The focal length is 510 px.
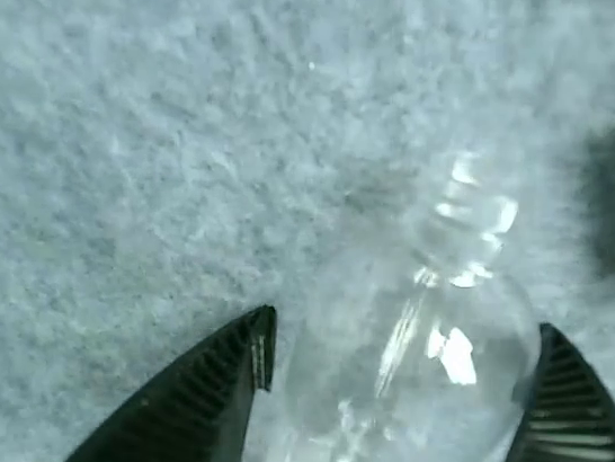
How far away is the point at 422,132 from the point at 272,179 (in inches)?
1.21

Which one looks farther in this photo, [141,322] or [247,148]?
[141,322]

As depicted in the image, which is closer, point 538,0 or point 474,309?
point 538,0

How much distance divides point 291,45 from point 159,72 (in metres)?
0.025

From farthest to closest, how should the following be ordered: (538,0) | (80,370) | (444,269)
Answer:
(80,370), (444,269), (538,0)

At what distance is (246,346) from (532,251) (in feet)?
0.204

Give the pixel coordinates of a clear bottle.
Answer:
[426,298]

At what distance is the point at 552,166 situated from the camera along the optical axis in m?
0.095

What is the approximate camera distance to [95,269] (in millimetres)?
117

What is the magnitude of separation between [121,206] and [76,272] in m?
0.022

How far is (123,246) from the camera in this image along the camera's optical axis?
11.3 centimetres

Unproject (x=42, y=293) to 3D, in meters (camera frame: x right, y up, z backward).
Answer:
(-0.063, -0.015, -0.123)

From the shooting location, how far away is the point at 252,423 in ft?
0.450

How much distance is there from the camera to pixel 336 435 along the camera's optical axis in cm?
13.6

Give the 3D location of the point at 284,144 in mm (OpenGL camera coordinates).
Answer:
(-4, 17, -98)

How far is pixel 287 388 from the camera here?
0.130 m

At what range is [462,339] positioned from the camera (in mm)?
117

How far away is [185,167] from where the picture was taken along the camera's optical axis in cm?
10.3
